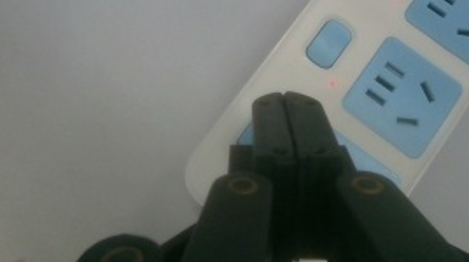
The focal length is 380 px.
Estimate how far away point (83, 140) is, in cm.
16.5
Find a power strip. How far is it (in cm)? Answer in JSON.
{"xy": [392, 44], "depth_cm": 14.3}
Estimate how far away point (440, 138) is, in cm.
13.8
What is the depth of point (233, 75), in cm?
17.1
